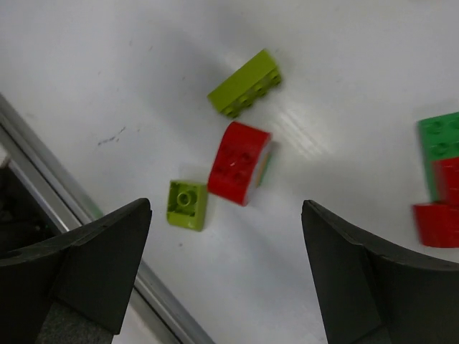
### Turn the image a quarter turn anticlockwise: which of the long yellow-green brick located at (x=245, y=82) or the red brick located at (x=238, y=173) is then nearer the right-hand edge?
The red brick.

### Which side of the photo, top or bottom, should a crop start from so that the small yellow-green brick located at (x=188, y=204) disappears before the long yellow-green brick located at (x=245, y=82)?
Bottom.

